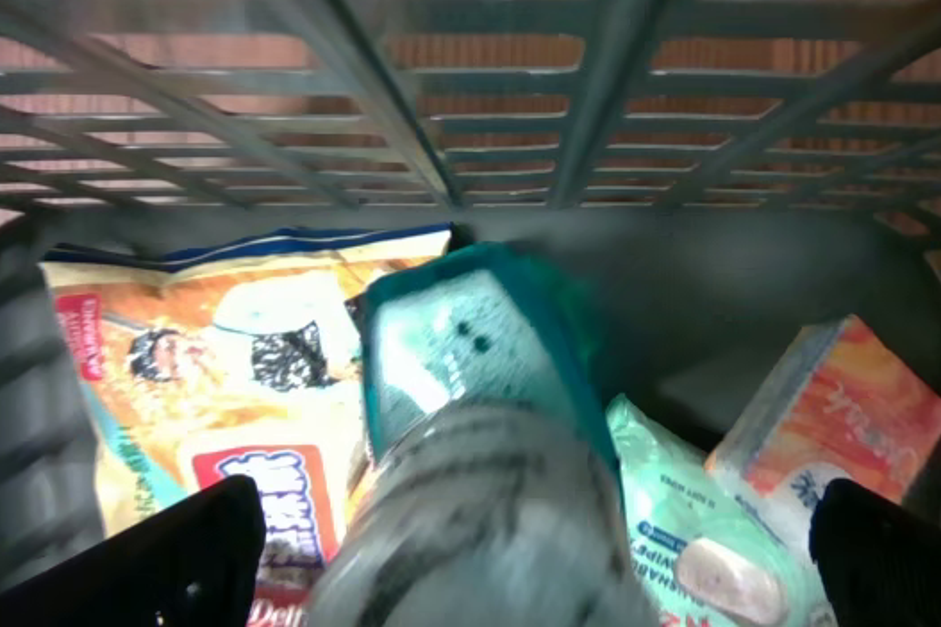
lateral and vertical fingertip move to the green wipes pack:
6.4 centimeters right, 9.8 centimeters down
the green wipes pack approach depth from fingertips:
6.9 centimeters
